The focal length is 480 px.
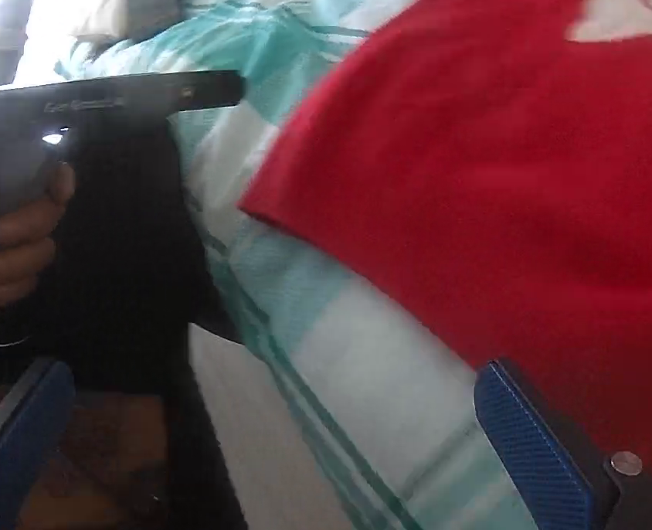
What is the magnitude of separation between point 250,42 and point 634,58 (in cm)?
27.1

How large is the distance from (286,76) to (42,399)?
26.0cm

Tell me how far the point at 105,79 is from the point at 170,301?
149mm

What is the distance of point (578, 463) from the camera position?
7.3 cm

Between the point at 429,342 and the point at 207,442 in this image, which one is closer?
the point at 429,342

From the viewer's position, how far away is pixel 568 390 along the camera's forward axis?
134mm

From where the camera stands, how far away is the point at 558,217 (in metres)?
0.163

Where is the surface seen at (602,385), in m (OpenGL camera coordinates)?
(0.087, -0.039, -0.128)

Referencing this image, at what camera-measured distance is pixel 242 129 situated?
0.933 feet

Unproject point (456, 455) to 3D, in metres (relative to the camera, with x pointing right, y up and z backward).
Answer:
(0.045, -0.064, -0.148)

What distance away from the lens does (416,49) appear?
0.795 ft

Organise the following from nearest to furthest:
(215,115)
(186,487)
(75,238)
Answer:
1. (186,487)
2. (75,238)
3. (215,115)

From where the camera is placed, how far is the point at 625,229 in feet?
0.482

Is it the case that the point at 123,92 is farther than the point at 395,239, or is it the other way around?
the point at 395,239

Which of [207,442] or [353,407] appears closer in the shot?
[353,407]

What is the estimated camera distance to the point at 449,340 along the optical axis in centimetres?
16.3

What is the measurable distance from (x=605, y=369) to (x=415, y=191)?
0.106 metres

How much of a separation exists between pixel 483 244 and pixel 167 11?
1.786 ft

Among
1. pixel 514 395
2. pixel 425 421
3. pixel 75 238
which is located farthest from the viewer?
pixel 75 238

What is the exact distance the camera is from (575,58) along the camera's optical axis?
193mm

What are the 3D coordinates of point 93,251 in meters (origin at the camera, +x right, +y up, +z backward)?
(-0.143, 0.007, -0.271)

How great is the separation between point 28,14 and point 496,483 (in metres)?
0.249

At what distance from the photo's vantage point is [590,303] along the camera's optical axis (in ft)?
0.470
